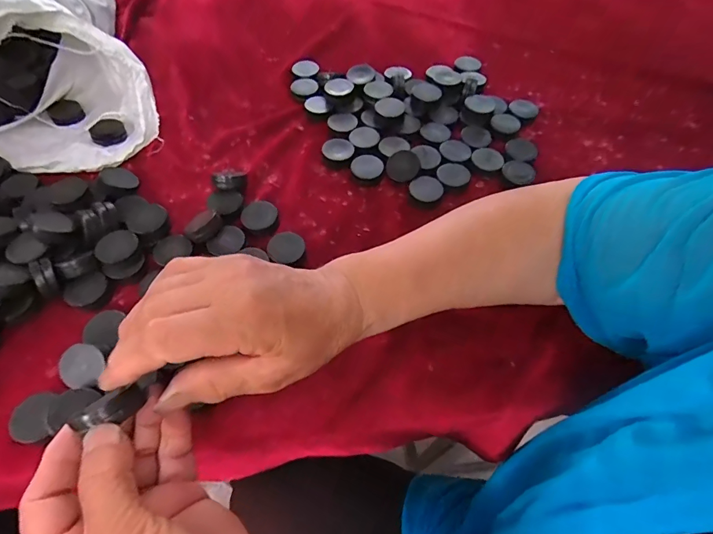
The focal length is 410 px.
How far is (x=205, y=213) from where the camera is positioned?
0.371 metres

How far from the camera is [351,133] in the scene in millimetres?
439

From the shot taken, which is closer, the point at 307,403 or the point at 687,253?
the point at 687,253

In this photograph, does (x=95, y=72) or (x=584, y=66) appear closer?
(x=95, y=72)

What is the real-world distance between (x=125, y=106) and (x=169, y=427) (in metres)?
0.373

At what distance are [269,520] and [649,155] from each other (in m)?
0.572

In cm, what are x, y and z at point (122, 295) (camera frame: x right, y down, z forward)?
(-19.5, 2.4, 34.5)

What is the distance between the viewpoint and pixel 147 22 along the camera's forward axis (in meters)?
0.546

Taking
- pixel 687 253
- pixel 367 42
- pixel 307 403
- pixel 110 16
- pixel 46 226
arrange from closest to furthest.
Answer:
pixel 687 253 < pixel 307 403 < pixel 46 226 < pixel 110 16 < pixel 367 42

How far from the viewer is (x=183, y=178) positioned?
416 mm

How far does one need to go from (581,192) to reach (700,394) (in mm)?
152

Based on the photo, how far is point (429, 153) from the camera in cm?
42.8

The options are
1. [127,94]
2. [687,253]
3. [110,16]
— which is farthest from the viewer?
[110,16]

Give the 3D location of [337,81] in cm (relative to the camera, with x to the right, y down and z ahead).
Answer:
(-2.2, -20.8, 46.4)

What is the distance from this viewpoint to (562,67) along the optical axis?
0.572m

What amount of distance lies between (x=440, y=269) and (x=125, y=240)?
0.844 ft

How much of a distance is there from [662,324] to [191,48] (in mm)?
575

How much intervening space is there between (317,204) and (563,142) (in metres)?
0.286

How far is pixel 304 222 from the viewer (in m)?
0.389

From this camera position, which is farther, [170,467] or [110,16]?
[110,16]

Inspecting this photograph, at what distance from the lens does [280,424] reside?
0.954ft

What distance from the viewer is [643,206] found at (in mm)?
254

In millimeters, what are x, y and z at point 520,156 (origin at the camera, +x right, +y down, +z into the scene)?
(170, -114, 429)
